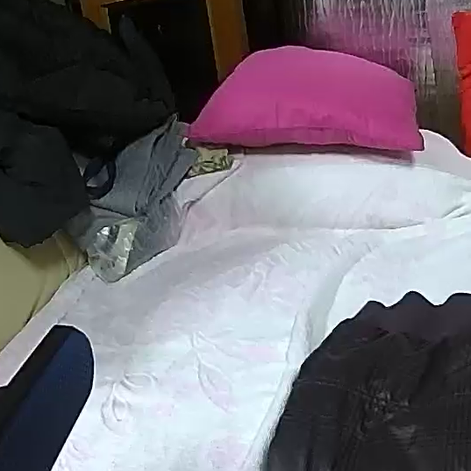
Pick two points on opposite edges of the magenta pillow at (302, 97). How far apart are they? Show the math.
Real span ~ 34.7 cm
Edge pixels: (213, 94), (414, 101)
Span in pixels = sqrt((414 - 213)**2 + (101 - 94)**2) = 201 px
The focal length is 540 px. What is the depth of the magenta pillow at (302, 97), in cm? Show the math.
Depth = focal length * real span / span in pixels = 540 * 34.7 / 201 = 93.2 cm
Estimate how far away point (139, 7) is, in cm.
108.0
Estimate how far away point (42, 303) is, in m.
0.695
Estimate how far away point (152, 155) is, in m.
0.839
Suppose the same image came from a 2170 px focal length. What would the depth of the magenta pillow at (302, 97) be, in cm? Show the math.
Depth = focal length * real span / span in pixels = 2170 * 34.7 / 201 = 374.6 cm
